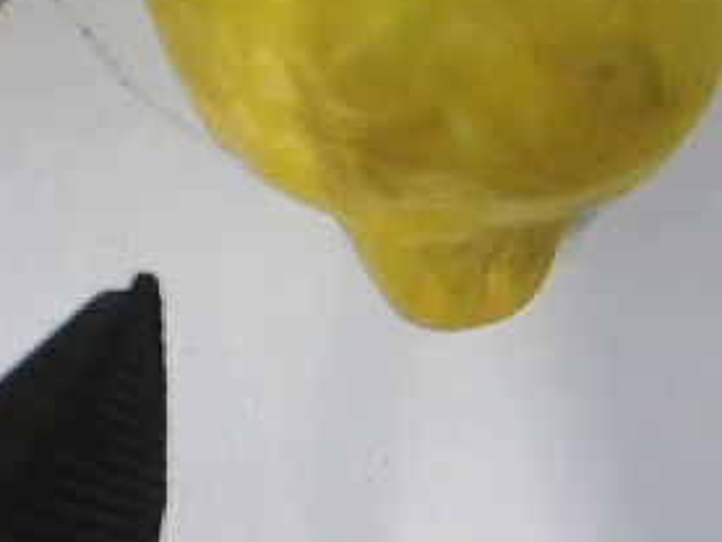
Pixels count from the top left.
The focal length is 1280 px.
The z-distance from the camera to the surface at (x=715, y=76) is 0.151 metres.
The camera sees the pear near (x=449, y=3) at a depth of 0.129 metres.
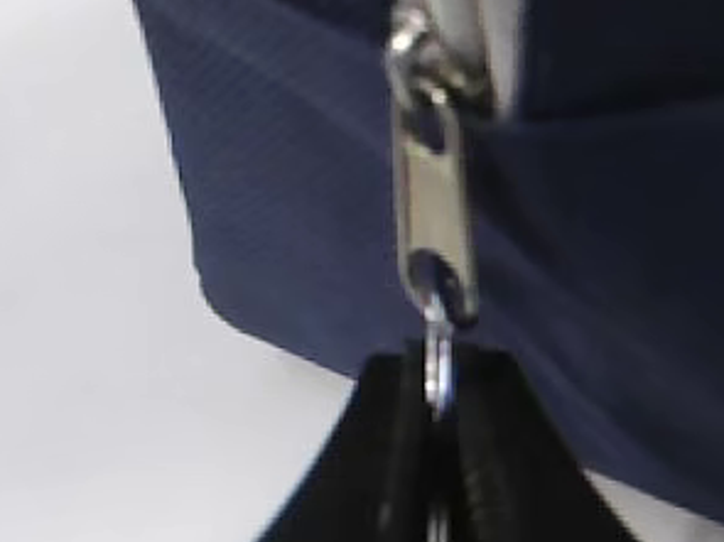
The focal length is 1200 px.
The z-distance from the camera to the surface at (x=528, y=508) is 0.088 metres.
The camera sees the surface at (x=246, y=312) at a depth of 0.177 metres.
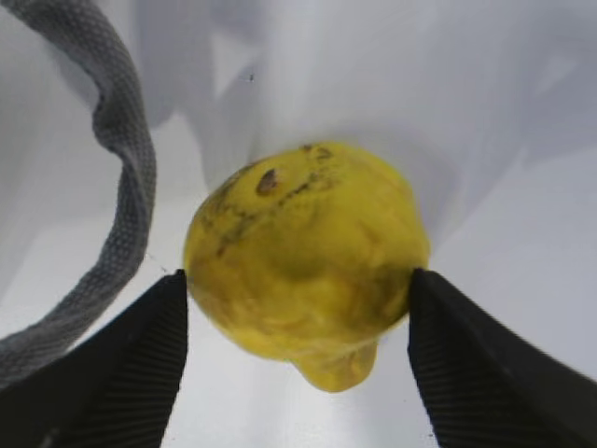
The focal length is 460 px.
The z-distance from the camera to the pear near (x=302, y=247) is 0.118 metres.
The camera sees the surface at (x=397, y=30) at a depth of 0.163 metres.
